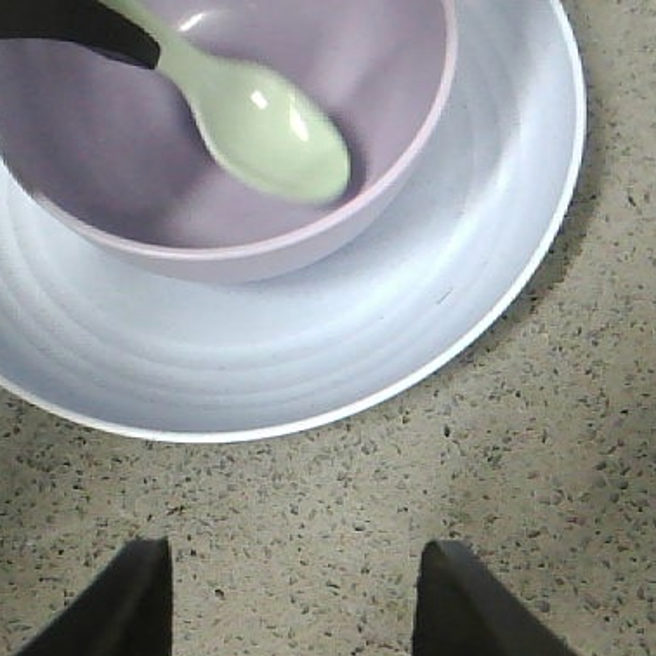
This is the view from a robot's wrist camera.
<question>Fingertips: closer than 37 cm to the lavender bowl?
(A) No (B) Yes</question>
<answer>B</answer>
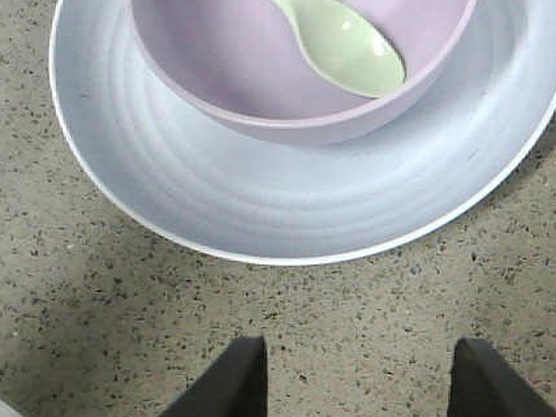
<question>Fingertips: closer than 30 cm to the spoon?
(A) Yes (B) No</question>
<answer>A</answer>
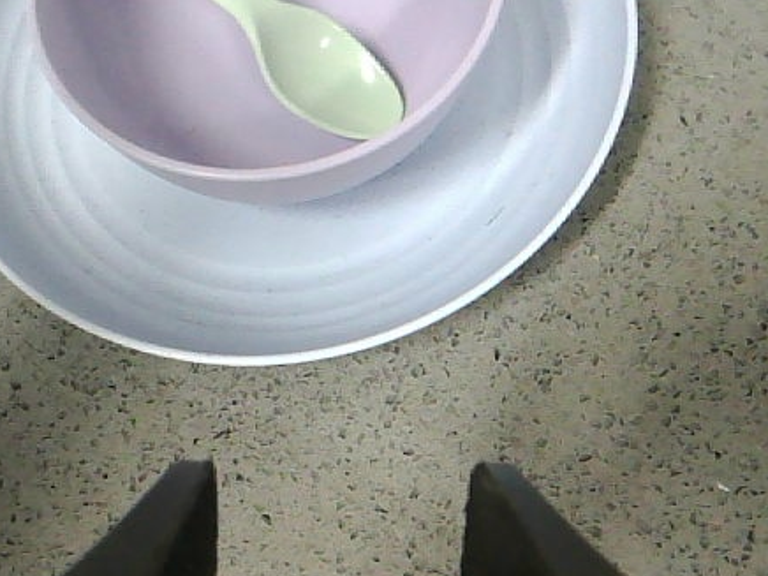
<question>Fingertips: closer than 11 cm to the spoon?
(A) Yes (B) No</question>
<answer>B</answer>
